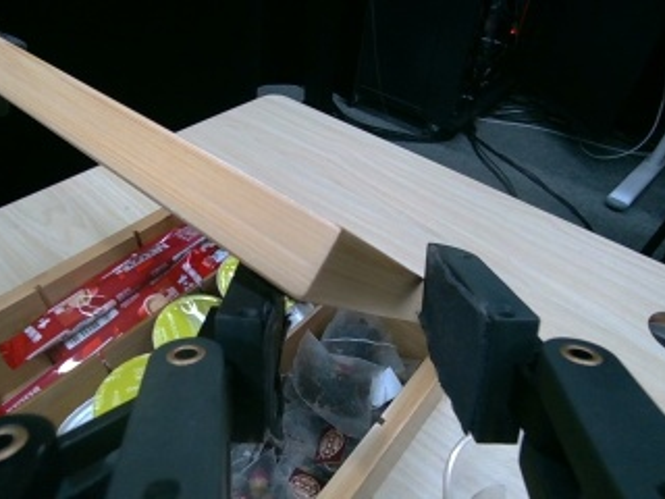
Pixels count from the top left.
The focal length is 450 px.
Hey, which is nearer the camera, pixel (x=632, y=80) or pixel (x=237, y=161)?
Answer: Pixel (x=237, y=161).
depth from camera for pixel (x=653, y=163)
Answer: Approximately 1.761 m.
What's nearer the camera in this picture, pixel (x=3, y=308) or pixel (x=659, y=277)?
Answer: Pixel (x=3, y=308).
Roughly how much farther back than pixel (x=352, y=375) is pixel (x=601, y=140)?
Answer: Approximately 1.672 m.
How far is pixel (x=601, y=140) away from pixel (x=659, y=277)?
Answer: Approximately 1.771 m.
